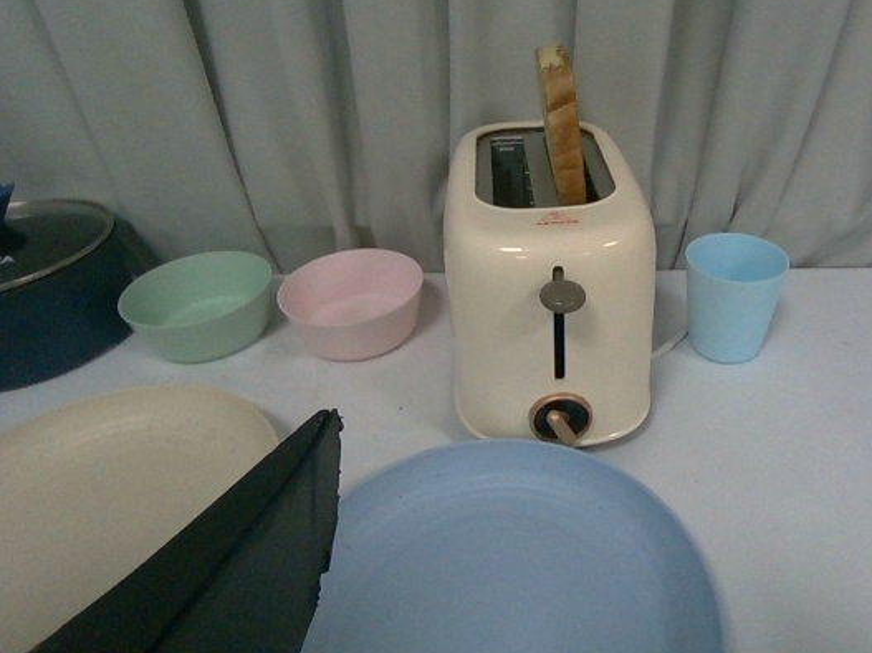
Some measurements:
the cream-beige plate at (116, 481) offset from gripper (L/R) - left 0.273 m
the light blue plate at (515, 557) offset from gripper (L/R) - left 0.017 m
the light blue plate at (515, 557) approach depth from the fingertips - 0.156 m
end effector approach offset of the cream-beige plate at (116, 481) - 0.214 m
